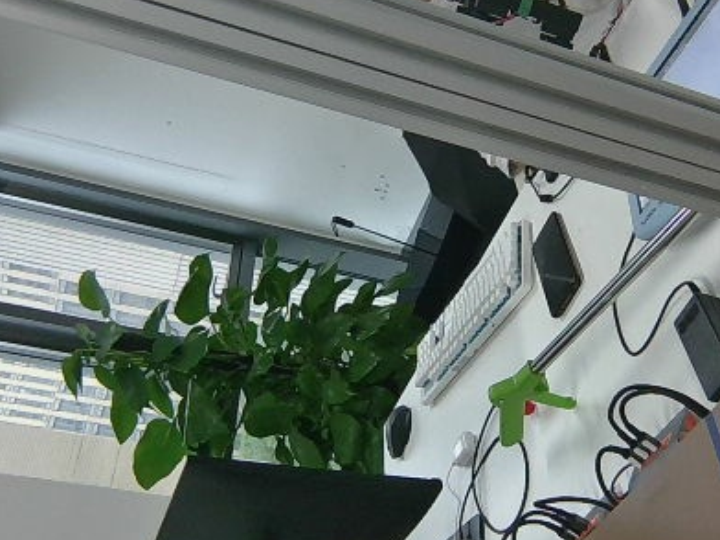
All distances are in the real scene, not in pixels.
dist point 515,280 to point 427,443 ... 16.8 in.
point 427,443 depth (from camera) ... 61.0 in.
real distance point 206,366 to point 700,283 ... 95.9 in.
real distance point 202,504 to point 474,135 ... 29.8 in.
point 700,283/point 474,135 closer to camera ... Point 474,135.
